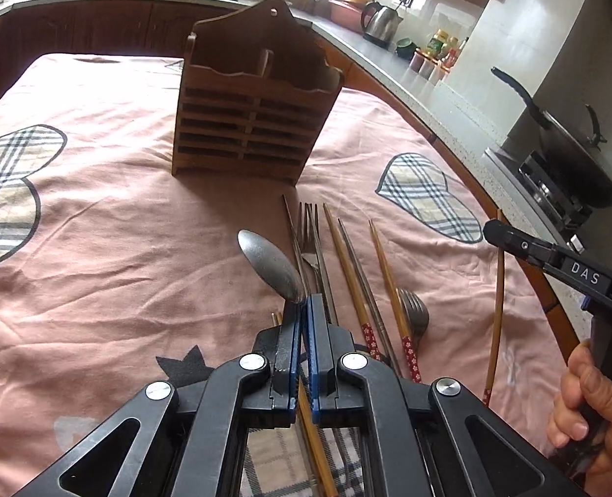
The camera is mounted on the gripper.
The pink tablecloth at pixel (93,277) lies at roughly 18.1cm from the camera.
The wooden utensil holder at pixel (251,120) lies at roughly 25.9cm from the camera.
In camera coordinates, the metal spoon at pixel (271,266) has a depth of 11.3cm.
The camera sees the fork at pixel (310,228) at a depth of 29.9cm.
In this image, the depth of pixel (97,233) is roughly 20.3cm.
